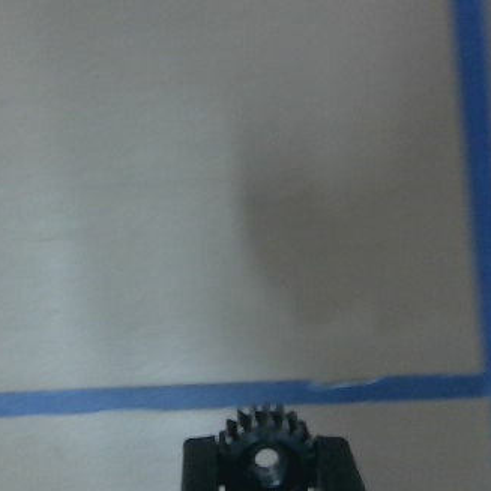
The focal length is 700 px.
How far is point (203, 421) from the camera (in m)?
0.252
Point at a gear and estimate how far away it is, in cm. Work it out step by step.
Position in the image: (269, 461)
Edges: (219, 460), (314, 460)
Size in pixels = 314 - 219 = 95 px
Physical size ≈ 2.0 cm
Distance from the camera = focal length · physical size / size in pixels = 700 · 2.0 / 95 = 14.7 cm
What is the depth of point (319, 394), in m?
0.244
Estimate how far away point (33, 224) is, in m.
0.242
